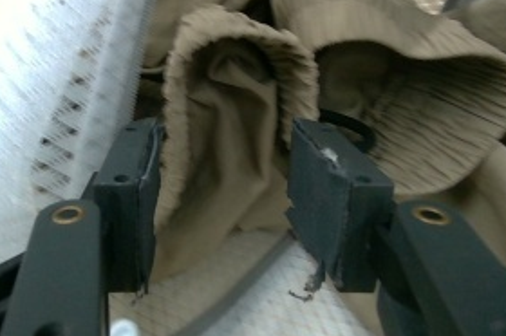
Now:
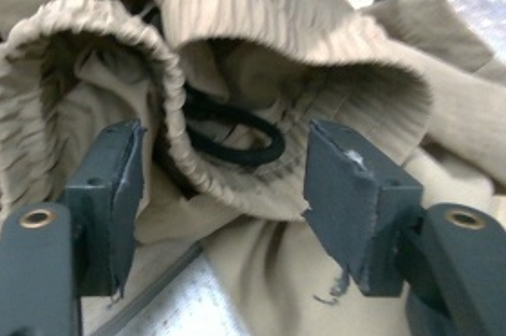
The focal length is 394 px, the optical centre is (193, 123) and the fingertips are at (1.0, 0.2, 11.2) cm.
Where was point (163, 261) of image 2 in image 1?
[259, 249]
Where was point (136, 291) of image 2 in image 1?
[236, 278]
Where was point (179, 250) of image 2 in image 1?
[273, 238]
